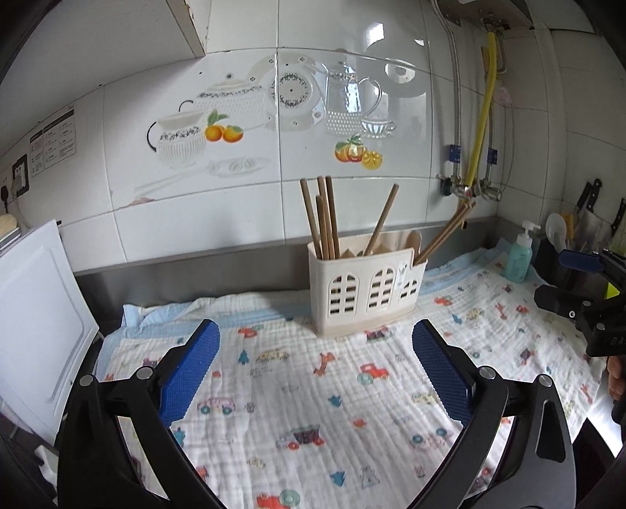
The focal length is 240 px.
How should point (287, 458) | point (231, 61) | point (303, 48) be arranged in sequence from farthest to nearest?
point (303, 48), point (231, 61), point (287, 458)

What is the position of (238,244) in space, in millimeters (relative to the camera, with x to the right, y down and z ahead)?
(-143, -17, 427)

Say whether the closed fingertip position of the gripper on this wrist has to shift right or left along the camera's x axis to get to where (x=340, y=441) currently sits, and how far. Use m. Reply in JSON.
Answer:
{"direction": "right", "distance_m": 0.029}

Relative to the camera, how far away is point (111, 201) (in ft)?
1.040

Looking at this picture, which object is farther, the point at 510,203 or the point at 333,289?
the point at 510,203

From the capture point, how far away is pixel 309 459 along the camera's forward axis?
191mm

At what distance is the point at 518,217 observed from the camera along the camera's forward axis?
1.705 feet

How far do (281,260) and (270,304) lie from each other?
0.084 m

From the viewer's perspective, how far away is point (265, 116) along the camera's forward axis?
348mm

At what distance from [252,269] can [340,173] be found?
0.780 ft

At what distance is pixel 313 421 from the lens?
0.237 metres

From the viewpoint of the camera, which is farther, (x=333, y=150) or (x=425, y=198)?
(x=425, y=198)

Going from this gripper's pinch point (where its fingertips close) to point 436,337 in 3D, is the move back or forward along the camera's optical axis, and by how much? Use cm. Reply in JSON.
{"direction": "back", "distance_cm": 4.1}

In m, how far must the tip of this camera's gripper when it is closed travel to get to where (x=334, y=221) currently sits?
0.166

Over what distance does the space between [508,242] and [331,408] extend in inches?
26.17

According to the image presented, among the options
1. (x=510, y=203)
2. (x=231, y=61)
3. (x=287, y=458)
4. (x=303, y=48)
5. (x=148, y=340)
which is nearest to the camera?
(x=287, y=458)

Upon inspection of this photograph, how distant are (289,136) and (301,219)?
6.01 inches

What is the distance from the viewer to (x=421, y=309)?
1.367 feet

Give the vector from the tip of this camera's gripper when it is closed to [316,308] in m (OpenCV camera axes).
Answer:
(0.002, 0.048, 0.229)

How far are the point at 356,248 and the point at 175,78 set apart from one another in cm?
42.3

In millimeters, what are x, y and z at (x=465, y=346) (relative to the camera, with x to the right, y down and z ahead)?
(246, 153, 321)

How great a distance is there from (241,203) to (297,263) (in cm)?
15.1

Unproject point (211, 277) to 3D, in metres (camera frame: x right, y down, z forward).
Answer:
(-0.191, 0.045, 0.411)

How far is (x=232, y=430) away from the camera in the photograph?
21.8 cm

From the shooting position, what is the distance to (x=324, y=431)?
22.5cm

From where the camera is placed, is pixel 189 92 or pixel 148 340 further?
pixel 148 340

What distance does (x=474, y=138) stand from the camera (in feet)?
1.540
